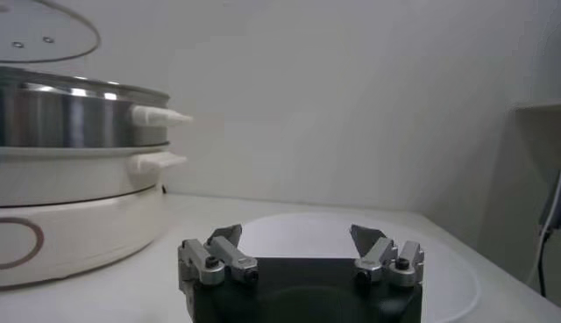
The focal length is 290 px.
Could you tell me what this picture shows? A black and grey gripper reaches over a round white plate on a white surface, with a white and silver electric cooking pot on the left.
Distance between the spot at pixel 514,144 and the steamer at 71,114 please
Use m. 0.906
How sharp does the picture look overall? Slightly soft and hazy
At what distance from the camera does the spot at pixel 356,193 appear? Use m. 0.731
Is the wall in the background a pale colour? Yes, the wall is a pale greyish white.
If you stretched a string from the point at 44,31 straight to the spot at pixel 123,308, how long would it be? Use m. 0.733
